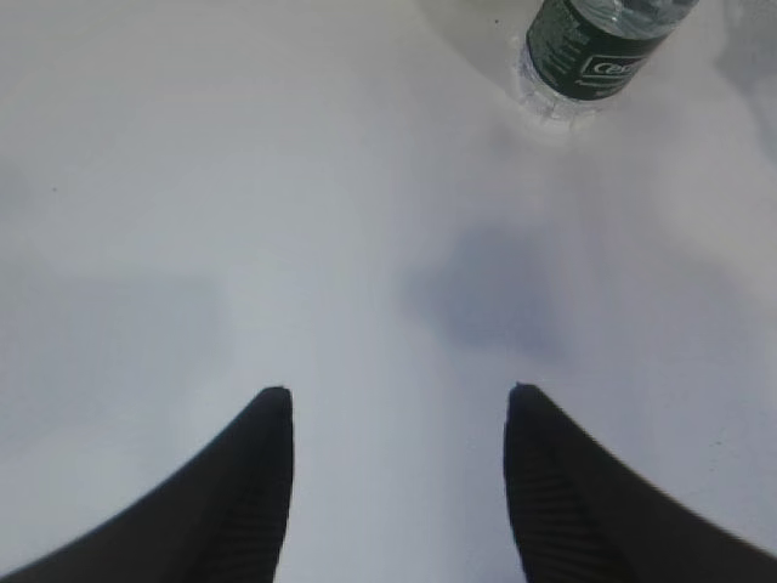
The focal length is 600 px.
Operator: How much lateral travel brings the tool tip in line with the bottle?
Robot: Right 8.6 cm.
Operator: Estimate how far from the lens the bottle is.
Robot: 27.3 cm.
Operator: Vertical misalignment, gripper frame, to the bottle: how much and which way?
Robot: Up 6.9 cm.
